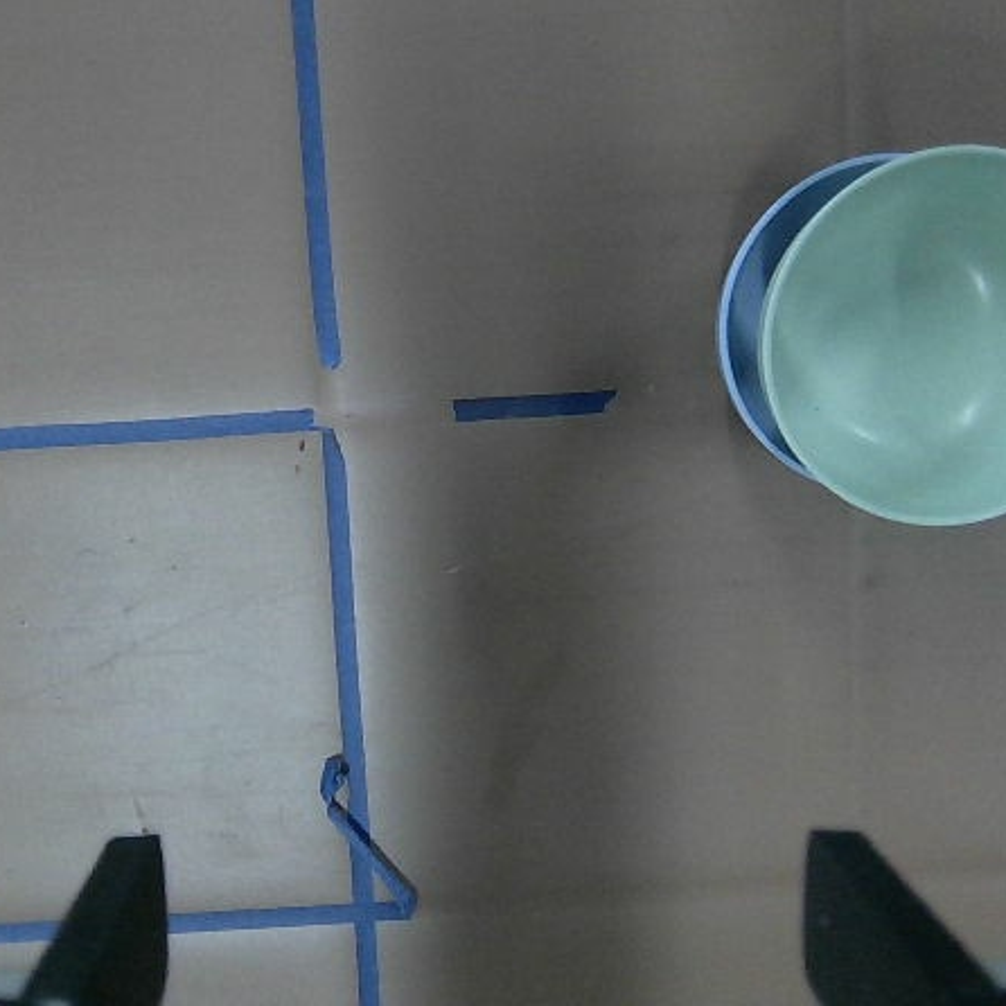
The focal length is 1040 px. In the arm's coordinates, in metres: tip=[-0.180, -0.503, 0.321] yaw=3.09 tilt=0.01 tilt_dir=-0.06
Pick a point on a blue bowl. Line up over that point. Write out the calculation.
Blue bowl: pixel (743, 305)
Where the gripper would land: (441, 518)
Gap right in the image ≈ 0.122 m
Gap up in the image ≈ 0.094 m
Image right, in the arm's axes = (cos(yaw), sin(yaw)) = (cos(3.09), sin(3.09)) = (-0.999, 0.052)
Image up, in the arm's axes = (-sin(yaw), cos(yaw)) = (-0.052, -0.999)
Move = gap right × image right + gap up × image up = 0.122 × (-0.999, 0.052) + 0.094 × (-0.052, -0.999) = (-0.127, -0.088) m
Target = tip + move = (-0.180, -0.503) + (-0.127, -0.088) = (-0.307, -0.591) m
Distance to move = √((-0.127)² + (-0.088)²) = 0.155 m
Lined up to begin with (within 0.02 m)? 0.155 ≥ 0.02, so no
